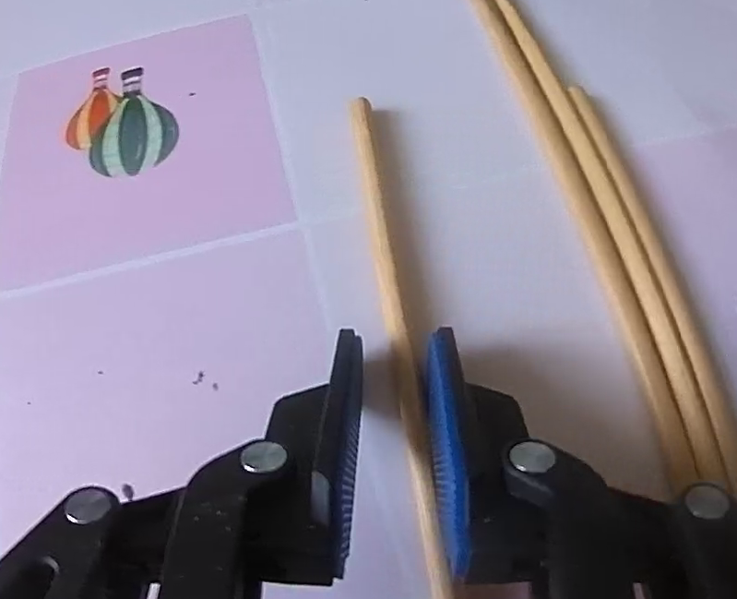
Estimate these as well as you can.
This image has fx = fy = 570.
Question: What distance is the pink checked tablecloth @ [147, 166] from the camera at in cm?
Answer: 15.6

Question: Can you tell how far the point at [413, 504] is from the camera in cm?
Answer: 11.9

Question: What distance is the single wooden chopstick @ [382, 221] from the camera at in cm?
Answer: 14.7

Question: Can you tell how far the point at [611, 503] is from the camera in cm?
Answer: 7.1

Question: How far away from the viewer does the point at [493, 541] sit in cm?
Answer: 7.3

